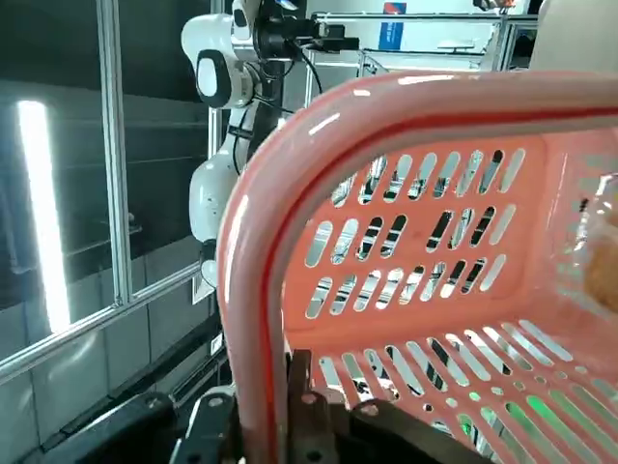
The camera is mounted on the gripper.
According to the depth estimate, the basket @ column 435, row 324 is 27.8 cm from the camera.
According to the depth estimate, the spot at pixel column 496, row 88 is 8.1 cm from the camera.
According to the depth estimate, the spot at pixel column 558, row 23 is 89.5 cm from the camera.
